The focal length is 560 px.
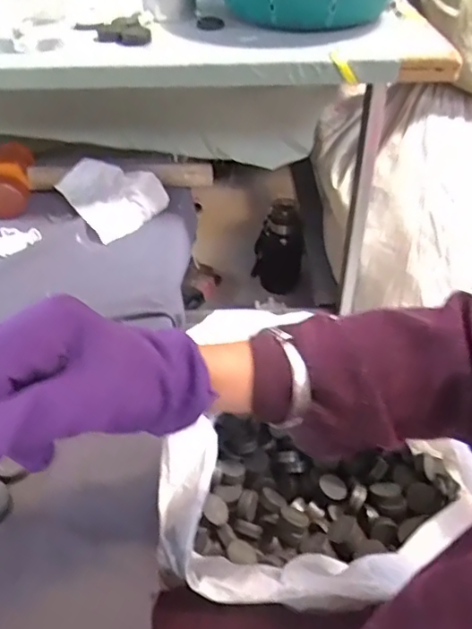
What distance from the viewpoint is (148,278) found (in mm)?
594

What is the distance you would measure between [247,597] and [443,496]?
0.336 meters

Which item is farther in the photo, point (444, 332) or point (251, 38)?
point (251, 38)

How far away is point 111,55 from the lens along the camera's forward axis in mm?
598

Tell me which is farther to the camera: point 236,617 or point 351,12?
point 351,12

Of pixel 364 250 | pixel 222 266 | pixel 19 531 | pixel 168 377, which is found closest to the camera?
pixel 168 377

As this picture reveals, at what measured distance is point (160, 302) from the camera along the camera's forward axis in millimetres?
568

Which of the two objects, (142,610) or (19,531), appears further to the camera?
(19,531)

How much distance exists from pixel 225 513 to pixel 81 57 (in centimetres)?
52.7

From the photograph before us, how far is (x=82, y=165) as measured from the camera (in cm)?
69.4

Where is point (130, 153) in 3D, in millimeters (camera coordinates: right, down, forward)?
(-150, -229, 788)

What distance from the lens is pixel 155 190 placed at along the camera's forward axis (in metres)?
0.676

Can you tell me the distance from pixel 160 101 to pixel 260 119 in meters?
0.137

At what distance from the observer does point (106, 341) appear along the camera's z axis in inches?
10.53

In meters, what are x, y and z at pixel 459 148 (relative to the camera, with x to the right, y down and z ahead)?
(0.351, -0.262, 0.888)

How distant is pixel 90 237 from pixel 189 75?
0.700ft

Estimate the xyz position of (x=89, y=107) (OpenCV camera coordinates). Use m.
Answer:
(-0.189, -0.267, 0.709)

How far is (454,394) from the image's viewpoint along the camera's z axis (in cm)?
32.9

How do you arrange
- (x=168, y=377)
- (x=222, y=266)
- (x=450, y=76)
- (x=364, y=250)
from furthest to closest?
1. (x=222, y=266)
2. (x=364, y=250)
3. (x=450, y=76)
4. (x=168, y=377)

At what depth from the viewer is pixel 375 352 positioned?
1.094 feet

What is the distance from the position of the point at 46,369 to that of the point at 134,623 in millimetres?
200

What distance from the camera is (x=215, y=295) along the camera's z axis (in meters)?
1.308

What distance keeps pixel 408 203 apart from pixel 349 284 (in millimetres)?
162
